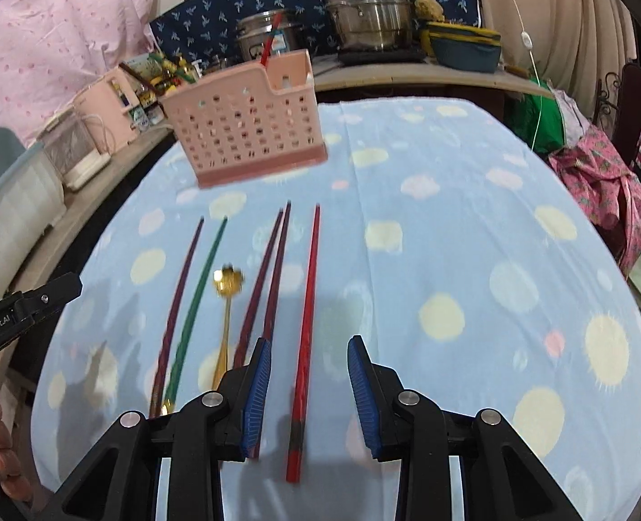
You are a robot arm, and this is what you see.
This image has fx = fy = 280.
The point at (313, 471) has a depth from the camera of 0.13 meters.
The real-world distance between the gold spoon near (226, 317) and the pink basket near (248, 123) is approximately 0.23 meters.
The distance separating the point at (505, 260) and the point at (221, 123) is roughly 0.33 meters.
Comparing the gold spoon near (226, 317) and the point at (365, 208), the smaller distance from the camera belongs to the gold spoon near (226, 317).
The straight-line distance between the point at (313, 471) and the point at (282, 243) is 0.19 meters.
